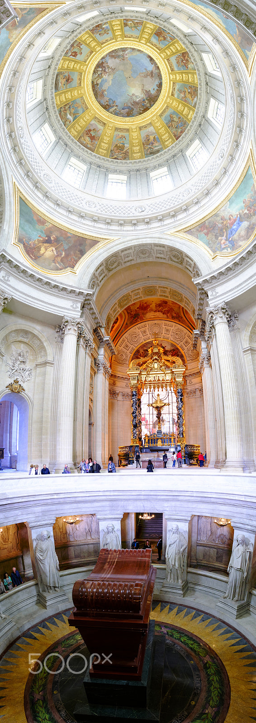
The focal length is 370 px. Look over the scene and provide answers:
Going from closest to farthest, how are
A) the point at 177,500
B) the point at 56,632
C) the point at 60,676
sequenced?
the point at 60,676 < the point at 56,632 < the point at 177,500

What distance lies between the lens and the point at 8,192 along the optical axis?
48.2 feet

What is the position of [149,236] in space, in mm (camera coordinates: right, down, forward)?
(1066, -6229, 18188)

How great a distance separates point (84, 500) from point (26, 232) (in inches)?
442

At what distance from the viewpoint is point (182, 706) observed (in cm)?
512

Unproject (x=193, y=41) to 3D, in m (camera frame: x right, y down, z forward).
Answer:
(2.73, -13.38, 15.33)

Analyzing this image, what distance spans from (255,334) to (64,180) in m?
11.4

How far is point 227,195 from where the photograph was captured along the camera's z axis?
50.5ft

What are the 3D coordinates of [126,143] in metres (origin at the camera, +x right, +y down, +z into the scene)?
(-0.09, -11.82, 19.89)

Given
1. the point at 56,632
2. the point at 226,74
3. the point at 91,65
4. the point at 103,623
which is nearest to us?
the point at 103,623

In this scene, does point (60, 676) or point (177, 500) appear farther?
point (177, 500)

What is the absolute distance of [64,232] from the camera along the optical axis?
17000 millimetres

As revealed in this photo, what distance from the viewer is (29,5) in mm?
9070

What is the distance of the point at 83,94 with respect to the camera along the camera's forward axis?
18.0 m

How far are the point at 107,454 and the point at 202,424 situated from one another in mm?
7160

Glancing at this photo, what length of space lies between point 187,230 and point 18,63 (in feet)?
29.8

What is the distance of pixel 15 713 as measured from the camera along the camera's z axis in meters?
5.07

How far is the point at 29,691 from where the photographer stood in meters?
5.52

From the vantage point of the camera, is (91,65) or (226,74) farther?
(91,65)

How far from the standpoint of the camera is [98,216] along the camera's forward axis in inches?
704

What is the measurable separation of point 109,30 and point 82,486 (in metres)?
19.3

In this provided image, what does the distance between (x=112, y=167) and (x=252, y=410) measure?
1475 centimetres

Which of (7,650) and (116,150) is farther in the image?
(116,150)
